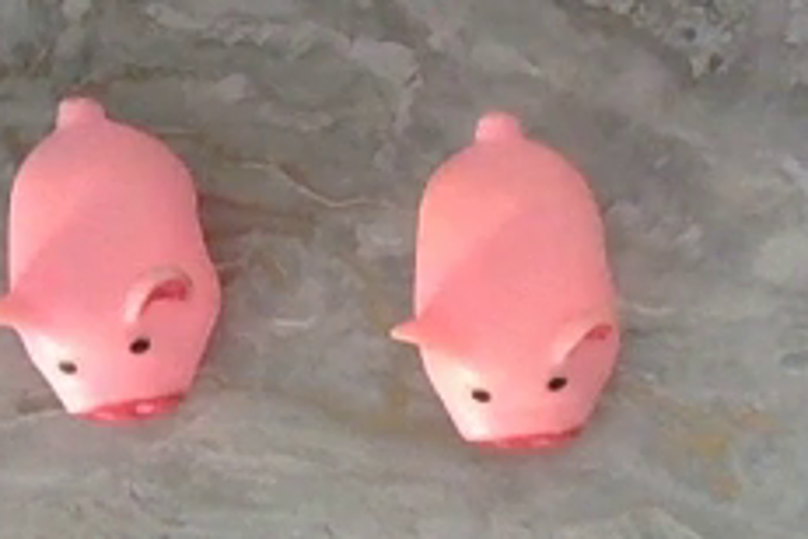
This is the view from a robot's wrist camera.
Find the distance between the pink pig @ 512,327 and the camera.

0.198 metres

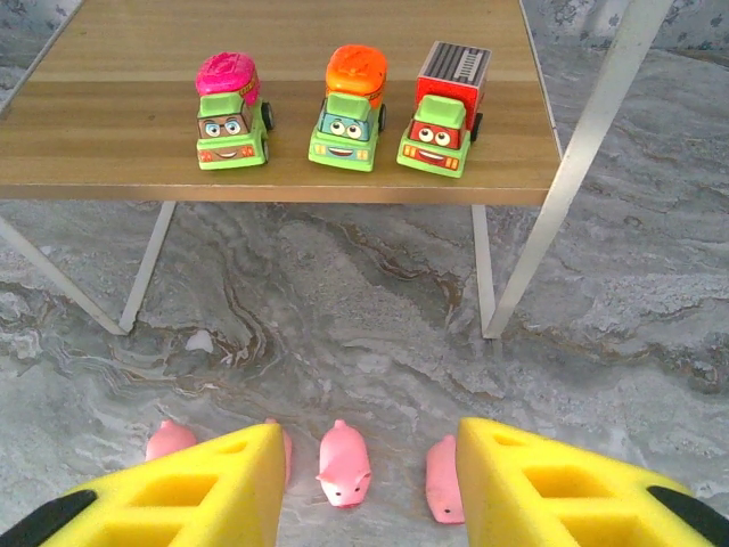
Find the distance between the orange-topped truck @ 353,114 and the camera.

0.186 metres

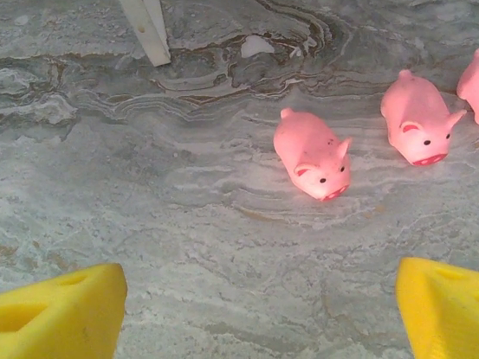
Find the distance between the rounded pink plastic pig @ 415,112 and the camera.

0.169 metres

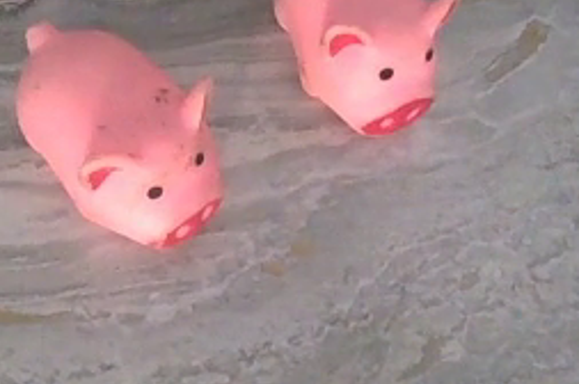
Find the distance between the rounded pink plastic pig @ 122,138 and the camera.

0.169 metres

